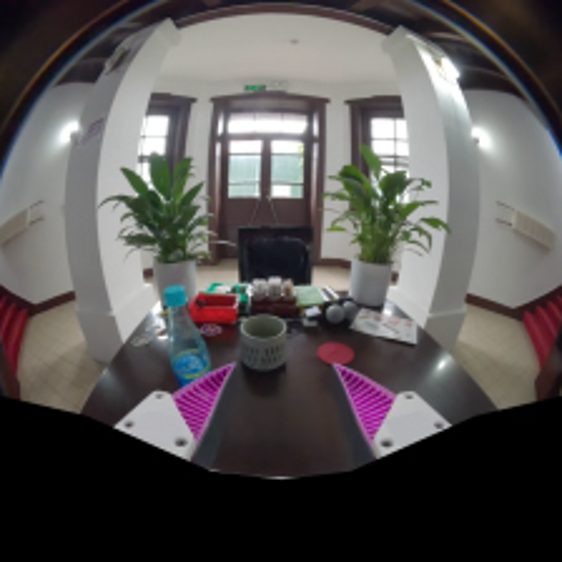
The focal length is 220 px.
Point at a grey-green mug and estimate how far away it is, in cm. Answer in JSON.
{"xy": [264, 342], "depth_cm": 40.7}
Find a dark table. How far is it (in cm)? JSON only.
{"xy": [277, 415], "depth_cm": 33.6}
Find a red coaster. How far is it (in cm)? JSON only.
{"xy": [337, 355], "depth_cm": 49.2}
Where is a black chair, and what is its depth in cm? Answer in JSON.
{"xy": [274, 254], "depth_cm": 115.0}
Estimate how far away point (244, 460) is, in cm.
24.2
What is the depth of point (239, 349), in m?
0.510
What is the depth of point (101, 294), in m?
1.036
